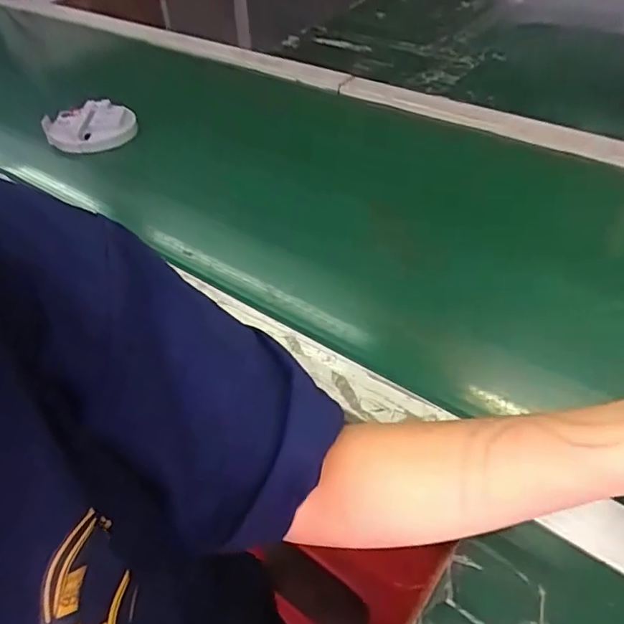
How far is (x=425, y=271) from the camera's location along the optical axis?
84.4 centimetres

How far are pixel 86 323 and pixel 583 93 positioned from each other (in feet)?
2.482

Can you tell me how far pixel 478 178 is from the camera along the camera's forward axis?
70.3cm

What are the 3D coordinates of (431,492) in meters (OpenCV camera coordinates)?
(0.063, 0.095, 0.283)

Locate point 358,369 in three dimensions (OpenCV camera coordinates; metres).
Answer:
(0.034, 0.041, 0.388)

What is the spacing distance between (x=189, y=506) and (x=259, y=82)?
73.1cm

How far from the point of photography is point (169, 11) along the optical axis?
1943 mm

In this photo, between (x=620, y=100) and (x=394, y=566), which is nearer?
(x=394, y=566)

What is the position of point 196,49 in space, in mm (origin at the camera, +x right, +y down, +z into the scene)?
(-191, -434, 886)

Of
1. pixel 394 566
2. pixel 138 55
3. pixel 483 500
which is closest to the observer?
pixel 483 500

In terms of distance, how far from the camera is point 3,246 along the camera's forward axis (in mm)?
203

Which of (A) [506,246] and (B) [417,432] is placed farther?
(A) [506,246]

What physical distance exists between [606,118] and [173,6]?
1689mm

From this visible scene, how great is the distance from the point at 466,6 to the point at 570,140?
41.9 cm

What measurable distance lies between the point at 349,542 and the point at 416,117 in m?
0.542

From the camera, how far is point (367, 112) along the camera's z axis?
715 mm

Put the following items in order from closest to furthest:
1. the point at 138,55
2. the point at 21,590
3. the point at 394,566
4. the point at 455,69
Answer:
the point at 21,590 < the point at 394,566 < the point at 455,69 < the point at 138,55

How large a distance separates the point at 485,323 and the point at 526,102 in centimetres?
32.7

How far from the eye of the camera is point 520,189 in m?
0.682

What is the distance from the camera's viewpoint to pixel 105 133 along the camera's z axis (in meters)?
0.646

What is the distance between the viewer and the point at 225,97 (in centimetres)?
87.6

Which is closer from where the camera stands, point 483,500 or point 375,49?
point 483,500

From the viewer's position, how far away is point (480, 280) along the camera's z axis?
81.3cm
